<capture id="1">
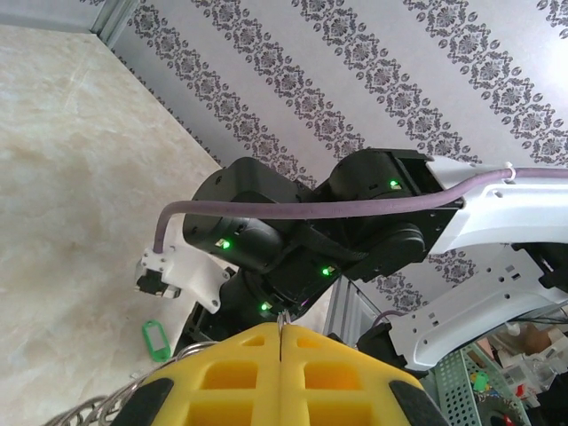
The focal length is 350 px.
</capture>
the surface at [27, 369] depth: 28.6 cm
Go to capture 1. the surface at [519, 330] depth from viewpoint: 115.3 cm
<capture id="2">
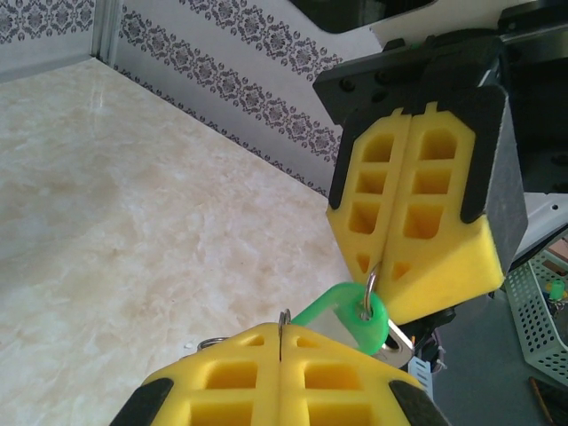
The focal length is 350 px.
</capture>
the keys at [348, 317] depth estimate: 10.1 cm
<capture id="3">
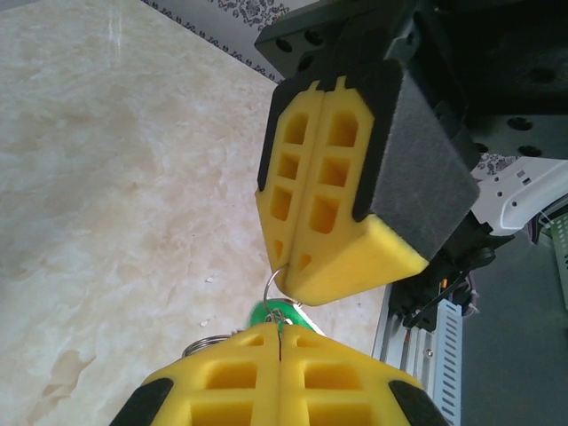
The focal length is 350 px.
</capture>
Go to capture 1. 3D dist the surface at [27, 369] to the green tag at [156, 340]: 12.0 cm
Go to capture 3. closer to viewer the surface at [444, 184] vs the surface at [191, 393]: the surface at [191, 393]
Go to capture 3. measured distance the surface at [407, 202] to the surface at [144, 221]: 37.8 cm
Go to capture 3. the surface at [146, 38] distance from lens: 62.3 cm
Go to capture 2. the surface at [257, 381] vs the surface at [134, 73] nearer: the surface at [257, 381]
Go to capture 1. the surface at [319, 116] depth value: 70.5 cm
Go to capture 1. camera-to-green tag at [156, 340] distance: 38.0 cm
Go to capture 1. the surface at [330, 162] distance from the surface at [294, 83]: 17.6 cm
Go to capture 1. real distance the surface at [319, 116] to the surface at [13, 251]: 55.5 cm
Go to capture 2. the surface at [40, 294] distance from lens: 37.6 cm
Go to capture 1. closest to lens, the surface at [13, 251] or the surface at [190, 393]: the surface at [190, 393]
